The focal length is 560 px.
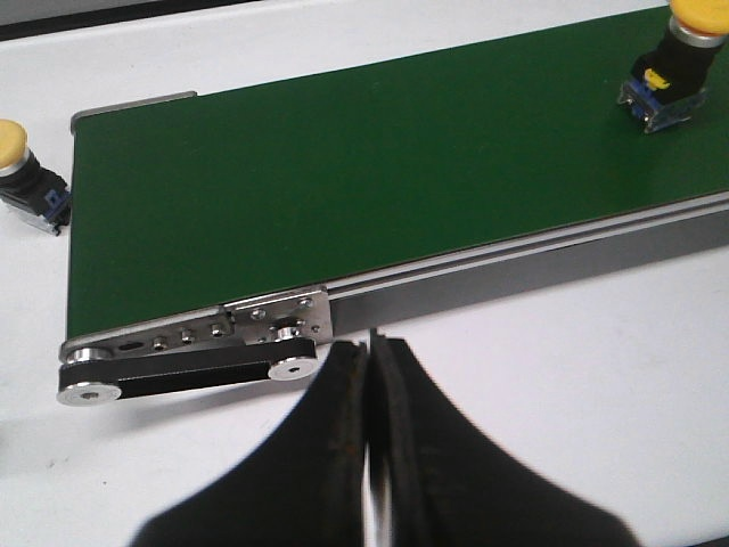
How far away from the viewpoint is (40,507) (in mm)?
299

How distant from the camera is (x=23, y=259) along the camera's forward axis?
38.3 cm

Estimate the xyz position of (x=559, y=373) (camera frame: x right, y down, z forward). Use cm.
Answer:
(11.3, 7.3, 32.7)

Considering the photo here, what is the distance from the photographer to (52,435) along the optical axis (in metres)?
0.32

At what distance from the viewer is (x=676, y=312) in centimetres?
34.5

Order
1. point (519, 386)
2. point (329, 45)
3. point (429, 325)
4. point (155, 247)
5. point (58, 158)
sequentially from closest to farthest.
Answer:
point (155, 247)
point (519, 386)
point (429, 325)
point (58, 158)
point (329, 45)

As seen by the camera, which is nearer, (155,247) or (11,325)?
(155,247)

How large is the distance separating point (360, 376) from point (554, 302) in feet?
0.90

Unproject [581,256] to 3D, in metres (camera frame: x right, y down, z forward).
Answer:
(0.141, 0.006, 0.366)

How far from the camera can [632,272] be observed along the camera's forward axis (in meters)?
0.36

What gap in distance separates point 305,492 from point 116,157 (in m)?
0.32

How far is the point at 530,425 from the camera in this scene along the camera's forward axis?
312 mm

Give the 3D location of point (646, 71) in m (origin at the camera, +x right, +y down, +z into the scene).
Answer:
(0.155, -0.098, 0.311)

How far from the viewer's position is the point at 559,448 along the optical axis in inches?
12.03

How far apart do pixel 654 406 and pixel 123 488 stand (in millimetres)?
295

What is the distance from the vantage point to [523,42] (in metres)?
0.37

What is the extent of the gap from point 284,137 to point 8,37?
33.5cm

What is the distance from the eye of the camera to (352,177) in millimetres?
321

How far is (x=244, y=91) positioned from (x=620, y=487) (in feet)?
1.03

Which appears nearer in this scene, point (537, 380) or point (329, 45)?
point (537, 380)

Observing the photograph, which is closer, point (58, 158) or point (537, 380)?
point (537, 380)

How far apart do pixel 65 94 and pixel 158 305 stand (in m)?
0.28

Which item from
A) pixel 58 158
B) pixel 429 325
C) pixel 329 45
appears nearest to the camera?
pixel 429 325
